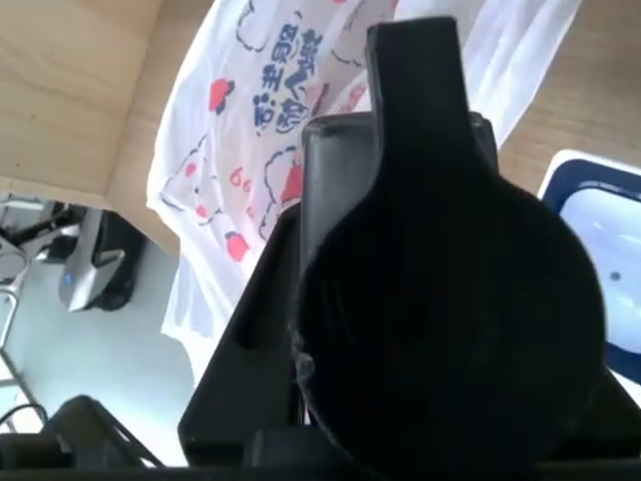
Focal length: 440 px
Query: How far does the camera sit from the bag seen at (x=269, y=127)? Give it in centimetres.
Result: I'd say 38.4 cm.
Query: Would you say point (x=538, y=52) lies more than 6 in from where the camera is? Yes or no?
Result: Yes
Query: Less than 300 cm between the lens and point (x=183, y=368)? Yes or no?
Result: Yes
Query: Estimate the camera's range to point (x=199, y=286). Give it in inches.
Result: Its depth is about 12.2 in.
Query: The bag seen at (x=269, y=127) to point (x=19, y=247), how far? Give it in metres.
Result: Somewhere around 1.469 m.
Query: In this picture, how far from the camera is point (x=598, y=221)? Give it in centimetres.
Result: 20.6 cm from the camera.
